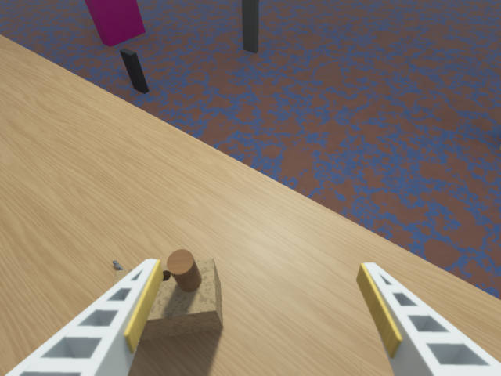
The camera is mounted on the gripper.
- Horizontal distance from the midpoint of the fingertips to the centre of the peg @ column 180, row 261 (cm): 7.4 cm
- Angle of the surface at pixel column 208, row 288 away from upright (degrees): 90 deg
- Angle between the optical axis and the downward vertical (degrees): 39 deg
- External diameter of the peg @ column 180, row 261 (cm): 2.1 cm
